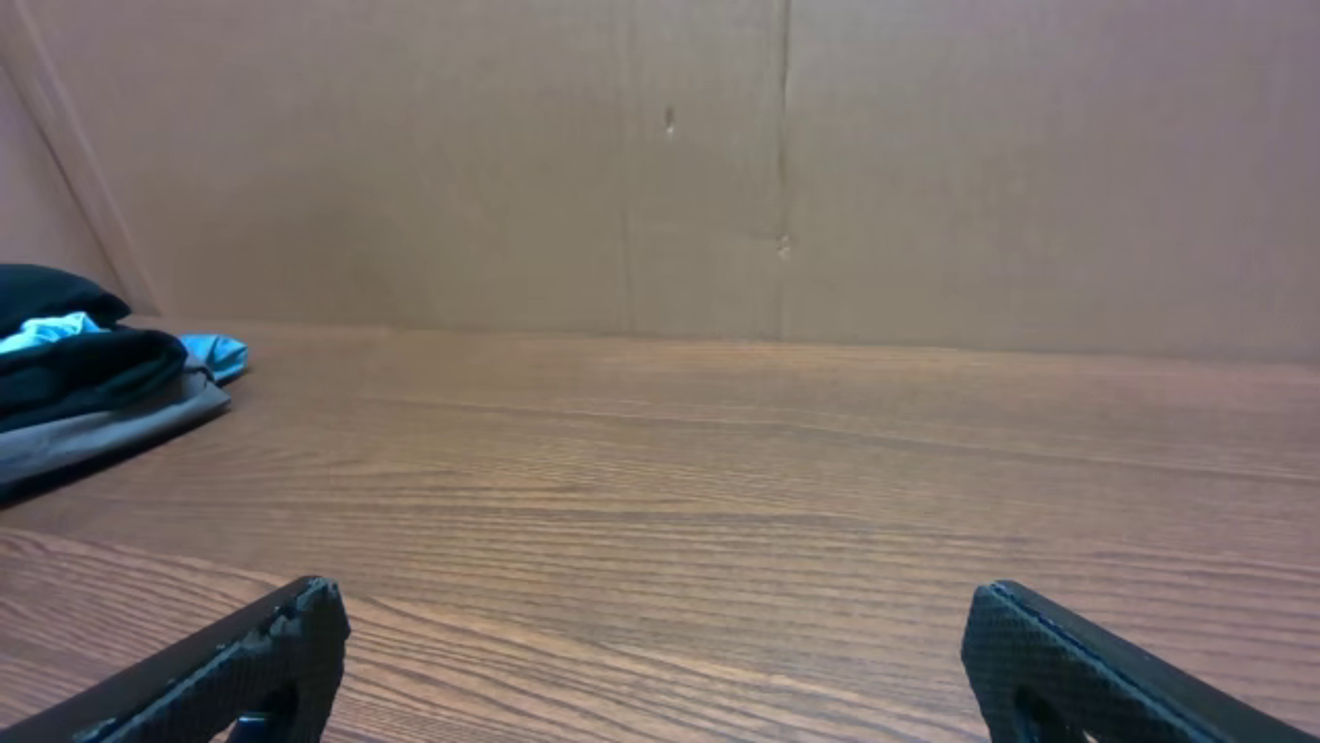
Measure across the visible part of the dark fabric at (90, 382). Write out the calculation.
Actual span ≈ 5.9 cm
Edges: (81, 335), (96, 410)
Span in the image = √((96 − 81)² + (410 − 335)²) = 76 px
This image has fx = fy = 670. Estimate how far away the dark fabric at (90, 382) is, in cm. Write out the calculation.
Depth = focal length × actual span ÷ span in the image = 670 × 5.9 ÷ 76 = 52.0 cm
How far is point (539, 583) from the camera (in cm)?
37.1
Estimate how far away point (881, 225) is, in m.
0.57
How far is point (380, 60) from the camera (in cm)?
64.0
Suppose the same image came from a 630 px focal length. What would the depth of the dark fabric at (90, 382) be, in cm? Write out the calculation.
Depth = focal length × actual span ÷ span in the image = 630 × 5.9 ÷ 76 = 48.9 cm
